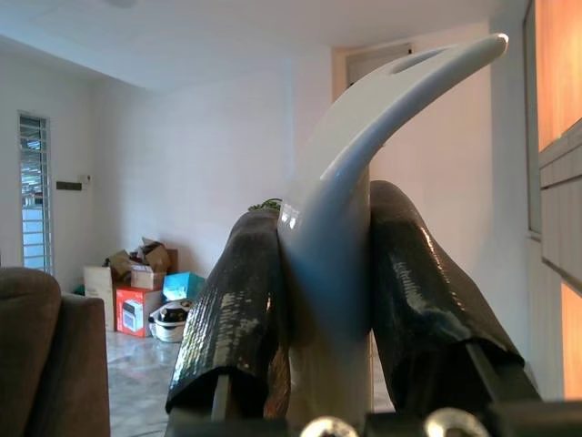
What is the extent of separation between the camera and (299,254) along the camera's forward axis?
0.236 feet

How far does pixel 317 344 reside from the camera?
3.14 inches

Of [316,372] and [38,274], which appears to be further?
[38,274]

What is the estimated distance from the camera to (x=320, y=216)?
0.224ft

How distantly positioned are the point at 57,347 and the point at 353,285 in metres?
1.00

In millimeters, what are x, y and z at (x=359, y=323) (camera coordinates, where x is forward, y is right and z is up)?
(78, 15, -24)

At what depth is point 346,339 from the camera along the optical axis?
7.9 cm

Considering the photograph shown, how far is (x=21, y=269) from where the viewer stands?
844mm

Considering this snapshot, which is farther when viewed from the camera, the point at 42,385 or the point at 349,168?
the point at 42,385

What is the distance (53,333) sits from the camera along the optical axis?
848 millimetres

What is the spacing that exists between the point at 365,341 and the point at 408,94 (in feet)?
0.17

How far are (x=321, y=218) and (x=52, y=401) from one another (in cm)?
102.3

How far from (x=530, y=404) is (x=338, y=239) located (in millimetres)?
44

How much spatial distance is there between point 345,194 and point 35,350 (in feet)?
3.23

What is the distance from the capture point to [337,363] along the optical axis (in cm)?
8.2

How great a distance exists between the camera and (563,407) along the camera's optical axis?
6.2 centimetres

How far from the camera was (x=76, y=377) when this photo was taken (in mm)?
854

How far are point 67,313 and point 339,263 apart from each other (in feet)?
3.28

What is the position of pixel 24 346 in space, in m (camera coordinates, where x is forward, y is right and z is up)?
(0.792, -0.576, -0.291)

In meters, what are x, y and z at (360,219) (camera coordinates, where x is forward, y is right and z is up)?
(0.070, 0.013, -0.001)

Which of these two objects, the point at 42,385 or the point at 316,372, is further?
the point at 42,385
